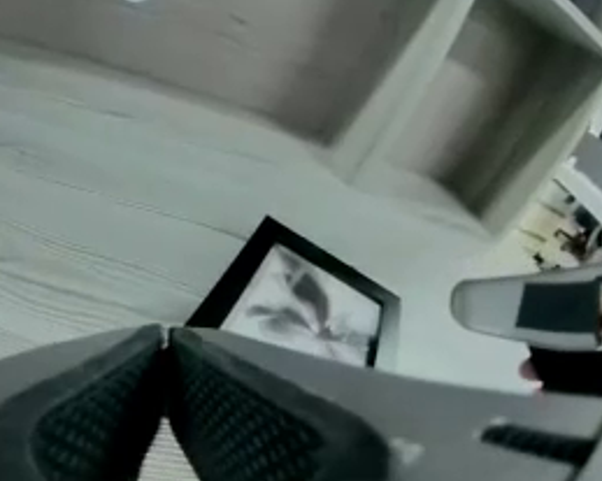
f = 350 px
Q: How far off is the spot at pixel x=384, y=275 from whoever took this picture? No need to be exact. Tell me briefly.
A: The spot at pixel x=384, y=275 sits about 31 cm away.
Q: Which object has the greater depth, the spot at pixel x=226, y=252 or the spot at pixel x=405, y=168? Tell me briefly.
A: The spot at pixel x=405, y=168 is deeper.
Q: So is the spot at pixel x=361, y=103 further from the camera than 60 cm, would you say? Reply YES or NO.
A: NO
